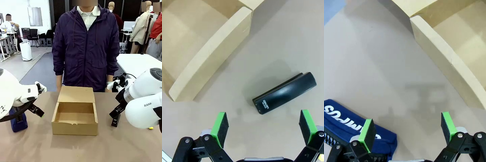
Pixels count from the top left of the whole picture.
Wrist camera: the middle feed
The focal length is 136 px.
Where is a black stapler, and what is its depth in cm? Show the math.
Location: (285, 93)
Endpoints: (256, 108), (313, 77)
Span in the image = √((313 − 256)² + (108 − 77)²) = 65 px
True span ≈ 11.4 cm
Distance from the camera = focal length × true span / span in the image = 136 × 11.4 / 65 = 23.9 cm
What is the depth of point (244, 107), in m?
0.254
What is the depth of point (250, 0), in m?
0.197
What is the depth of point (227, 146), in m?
0.236
